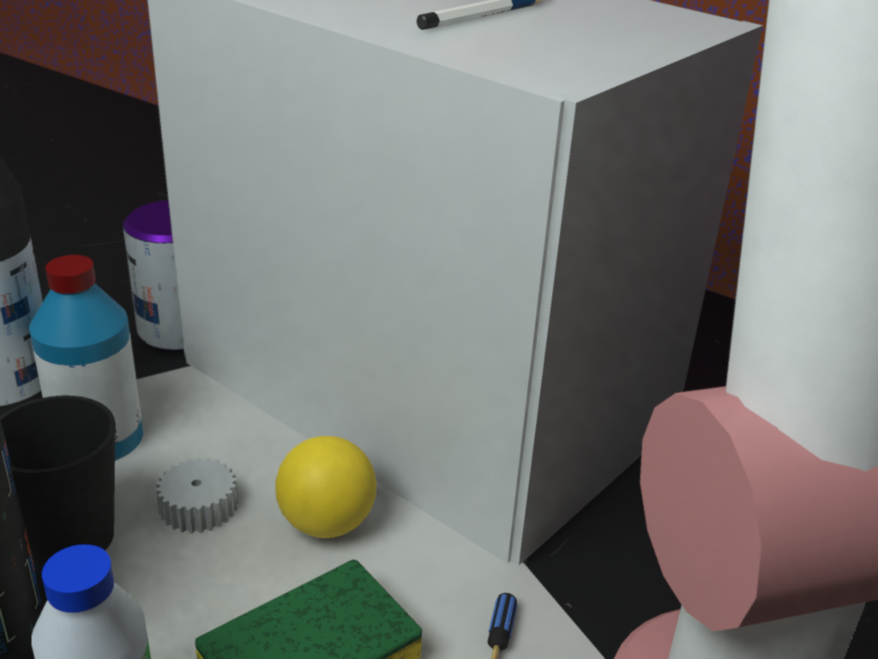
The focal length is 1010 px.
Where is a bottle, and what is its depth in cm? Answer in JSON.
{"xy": [87, 347], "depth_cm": 67.2}
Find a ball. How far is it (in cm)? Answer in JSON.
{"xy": [326, 486], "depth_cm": 63.3}
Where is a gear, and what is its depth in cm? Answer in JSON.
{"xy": [197, 495], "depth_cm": 67.0}
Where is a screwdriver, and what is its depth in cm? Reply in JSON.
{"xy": [502, 623], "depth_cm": 60.0}
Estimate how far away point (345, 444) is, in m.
0.66
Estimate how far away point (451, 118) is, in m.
0.54
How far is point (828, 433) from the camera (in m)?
0.40
